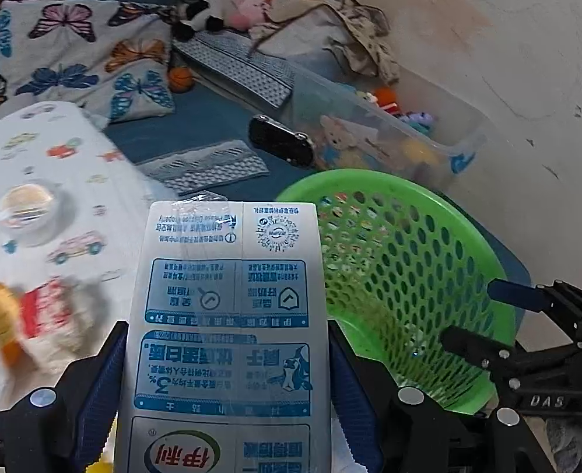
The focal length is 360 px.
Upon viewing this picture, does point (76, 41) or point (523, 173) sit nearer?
point (523, 173)

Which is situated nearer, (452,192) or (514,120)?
(514,120)

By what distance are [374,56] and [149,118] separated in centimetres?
64.9

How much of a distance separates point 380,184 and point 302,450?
336 mm

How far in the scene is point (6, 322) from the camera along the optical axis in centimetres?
18.1

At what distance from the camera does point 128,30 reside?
91.2 centimetres

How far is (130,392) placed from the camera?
0.289 feet

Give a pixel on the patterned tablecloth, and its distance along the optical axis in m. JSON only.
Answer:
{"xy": [3, 167], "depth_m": 0.311}

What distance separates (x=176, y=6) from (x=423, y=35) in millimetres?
861

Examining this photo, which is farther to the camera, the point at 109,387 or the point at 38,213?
the point at 38,213

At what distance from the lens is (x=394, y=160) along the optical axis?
698mm

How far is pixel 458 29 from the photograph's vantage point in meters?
0.696

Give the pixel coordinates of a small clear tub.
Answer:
(30, 207)

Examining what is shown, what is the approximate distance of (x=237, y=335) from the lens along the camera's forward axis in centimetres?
10.2

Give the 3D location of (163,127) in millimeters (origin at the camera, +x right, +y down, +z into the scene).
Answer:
(-348, -308, 926)

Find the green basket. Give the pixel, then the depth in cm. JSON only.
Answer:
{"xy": [400, 283], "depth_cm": 45.6}

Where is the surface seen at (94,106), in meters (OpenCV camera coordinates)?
(-0.539, -0.373, 0.852)

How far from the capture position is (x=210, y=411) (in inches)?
3.51

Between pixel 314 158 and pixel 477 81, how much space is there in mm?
464

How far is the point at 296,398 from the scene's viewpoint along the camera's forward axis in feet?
0.311
